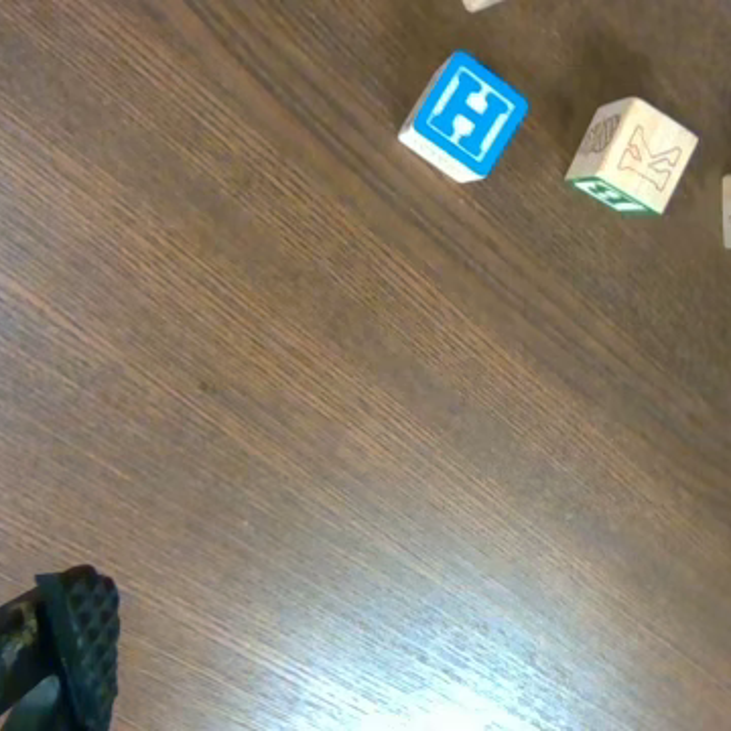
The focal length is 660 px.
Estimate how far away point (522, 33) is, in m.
0.24
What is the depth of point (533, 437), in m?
0.28
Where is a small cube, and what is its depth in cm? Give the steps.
Position in the image: (468, 114)
Opposite edges: (425, 92), (504, 145)
Span in pixels = sqrt((504 - 425)^2 + (145 - 92)^2) = 95 px
True span: about 3.1 cm
Distance from the camera = focal length * true span / span in pixels = 660 * 3.1 / 95 = 21.5 cm
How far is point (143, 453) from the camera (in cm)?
24.5
